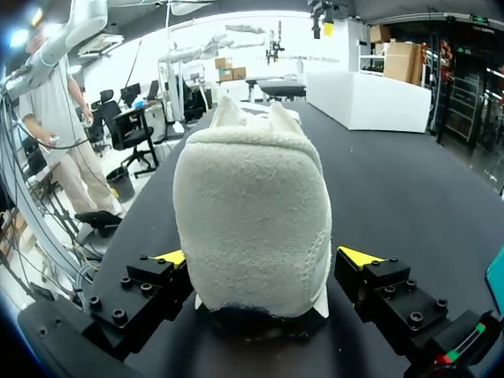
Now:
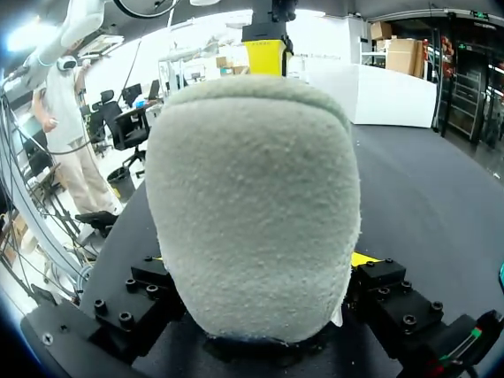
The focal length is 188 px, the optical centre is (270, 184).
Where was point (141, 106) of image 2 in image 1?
[141, 107]
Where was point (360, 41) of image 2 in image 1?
[359, 43]
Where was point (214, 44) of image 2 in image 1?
[213, 46]
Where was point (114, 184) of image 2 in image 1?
[112, 184]
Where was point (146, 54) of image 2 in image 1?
[146, 54]
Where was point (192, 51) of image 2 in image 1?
[192, 52]
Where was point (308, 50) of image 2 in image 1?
[306, 53]
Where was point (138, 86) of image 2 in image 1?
[137, 85]
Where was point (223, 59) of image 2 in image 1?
[222, 61]
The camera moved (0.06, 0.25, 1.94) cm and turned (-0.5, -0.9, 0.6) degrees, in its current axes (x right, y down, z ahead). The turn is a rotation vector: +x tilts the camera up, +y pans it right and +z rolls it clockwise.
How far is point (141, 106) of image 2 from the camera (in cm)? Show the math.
Match in image 1: (141, 107)
Lens distortion: too large to triangulate
Depth ≈ 136.2 cm
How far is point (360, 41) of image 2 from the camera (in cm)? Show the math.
Match in image 1: (359, 43)
Lens distortion: too large to triangulate
Depth ≈ 333.7 cm
